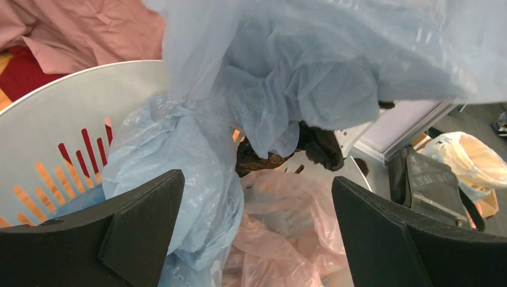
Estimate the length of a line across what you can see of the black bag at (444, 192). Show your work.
Physical size ≈ 29.7 cm
Edge pixels: (388, 167), (475, 207)
Size in the image = √((475 − 388)² + (207 − 167)²) = 96 px
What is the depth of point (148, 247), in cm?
10.4
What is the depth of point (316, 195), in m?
0.306
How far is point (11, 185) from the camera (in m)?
0.211
